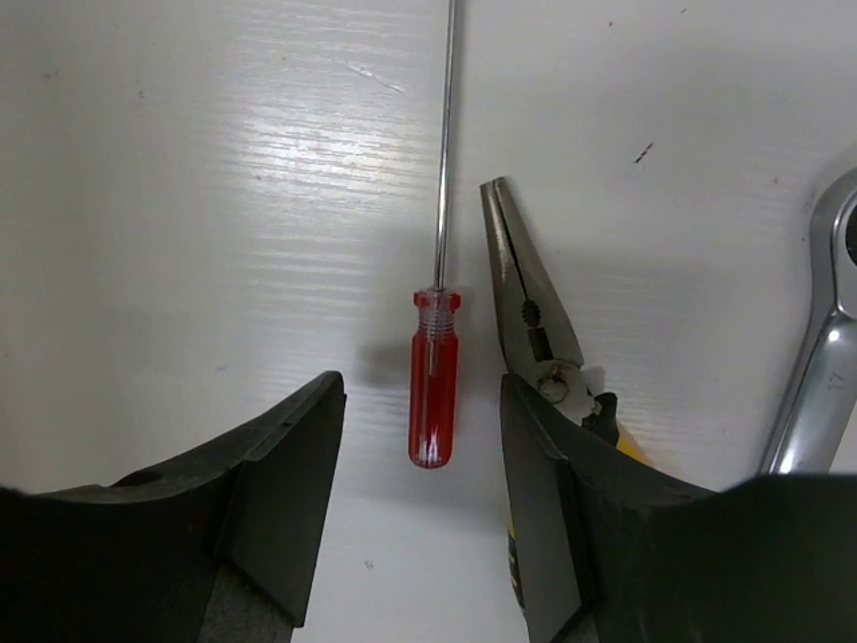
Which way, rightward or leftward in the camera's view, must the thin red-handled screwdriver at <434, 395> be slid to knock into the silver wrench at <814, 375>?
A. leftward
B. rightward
B.
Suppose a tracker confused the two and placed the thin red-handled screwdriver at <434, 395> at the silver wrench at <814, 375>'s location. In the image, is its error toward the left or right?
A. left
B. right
B.
